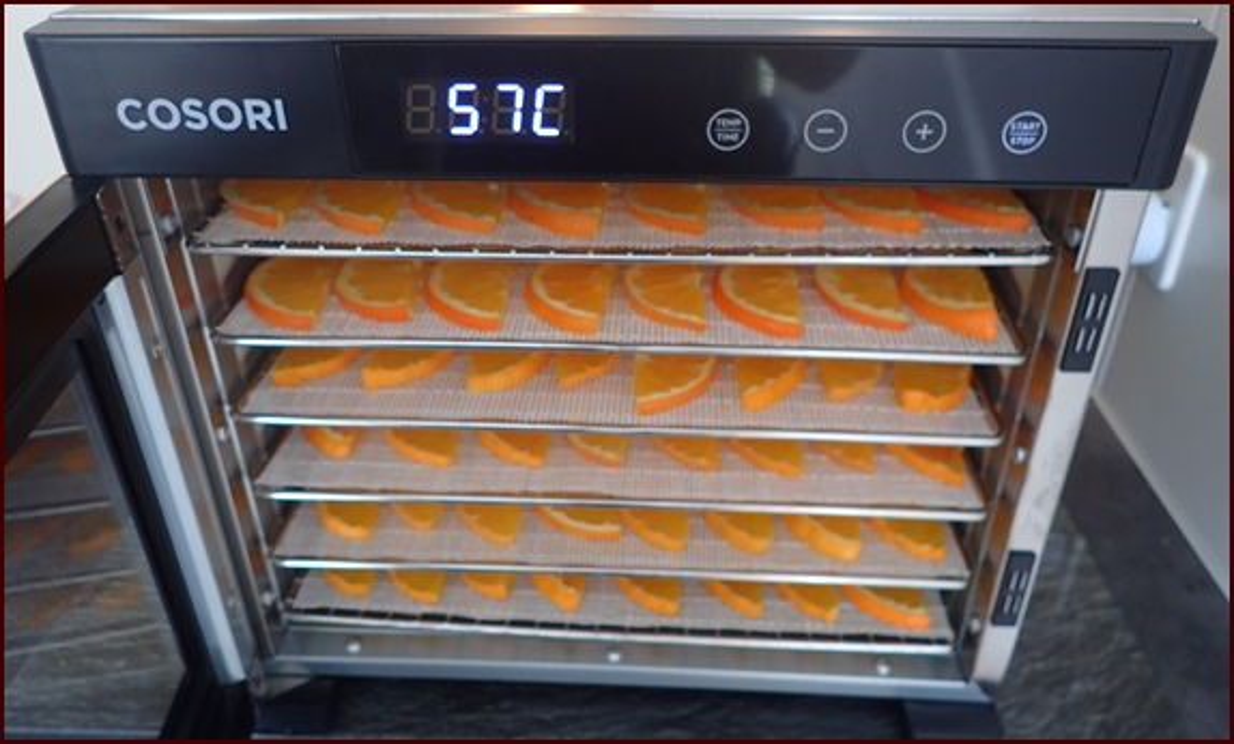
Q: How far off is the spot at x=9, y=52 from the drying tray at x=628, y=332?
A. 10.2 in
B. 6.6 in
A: A
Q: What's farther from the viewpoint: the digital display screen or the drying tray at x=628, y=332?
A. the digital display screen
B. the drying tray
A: B
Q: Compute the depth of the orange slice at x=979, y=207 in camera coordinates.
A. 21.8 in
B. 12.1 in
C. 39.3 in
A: A
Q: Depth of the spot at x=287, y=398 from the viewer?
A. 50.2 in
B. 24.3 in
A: B
